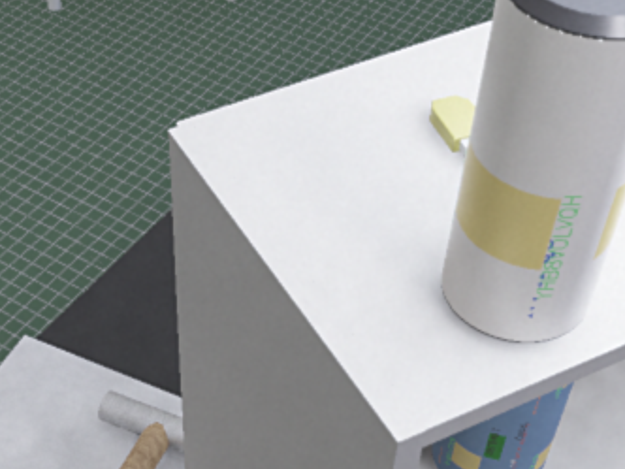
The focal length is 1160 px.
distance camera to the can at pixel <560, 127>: 347 millimetres.
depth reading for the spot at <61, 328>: 1051 millimetres.
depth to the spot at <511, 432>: 513 millimetres.
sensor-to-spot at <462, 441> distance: 531 millimetres.
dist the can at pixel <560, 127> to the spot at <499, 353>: 99 millimetres.
